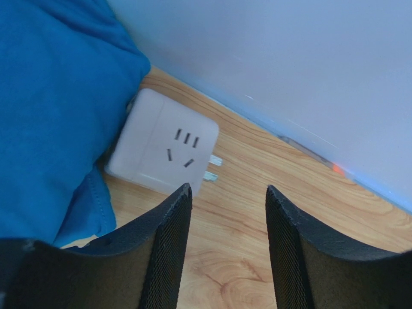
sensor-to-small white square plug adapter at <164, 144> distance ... 7.8 inches
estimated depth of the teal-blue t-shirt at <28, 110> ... 5.7 inches
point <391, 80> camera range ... 6.3 inches
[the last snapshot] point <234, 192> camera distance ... 10.2 inches
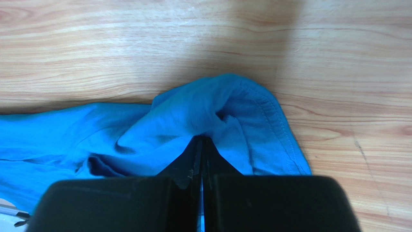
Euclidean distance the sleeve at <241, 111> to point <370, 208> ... 6.0 inches
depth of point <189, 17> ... 3.5 inches
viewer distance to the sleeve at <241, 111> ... 4.7 inches
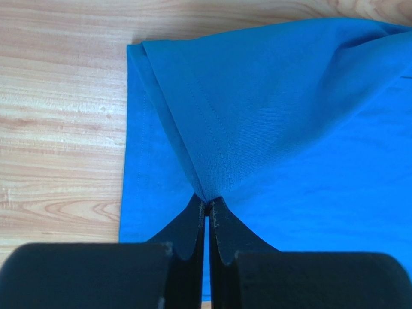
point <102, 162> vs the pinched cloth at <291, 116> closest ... the pinched cloth at <291, 116>
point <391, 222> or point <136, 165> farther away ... point <391, 222>
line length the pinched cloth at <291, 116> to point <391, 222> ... 8.2 inches
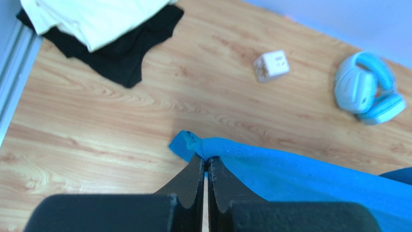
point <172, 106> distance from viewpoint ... 20.5 inches
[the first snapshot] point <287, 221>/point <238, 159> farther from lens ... point <238, 159>
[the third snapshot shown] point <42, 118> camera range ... 8.8 inches
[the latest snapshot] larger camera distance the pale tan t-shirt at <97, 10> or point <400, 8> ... point <400, 8>
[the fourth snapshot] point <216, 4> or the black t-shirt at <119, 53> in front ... the black t-shirt at <119, 53>
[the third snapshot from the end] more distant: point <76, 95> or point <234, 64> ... point <76, 95>
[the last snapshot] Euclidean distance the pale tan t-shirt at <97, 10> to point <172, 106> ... 9.3 inches
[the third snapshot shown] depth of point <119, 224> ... 10.9 inches
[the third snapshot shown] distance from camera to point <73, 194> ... 10.1 inches
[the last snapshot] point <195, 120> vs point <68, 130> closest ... point <68, 130>
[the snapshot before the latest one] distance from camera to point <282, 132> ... 8.0 inches
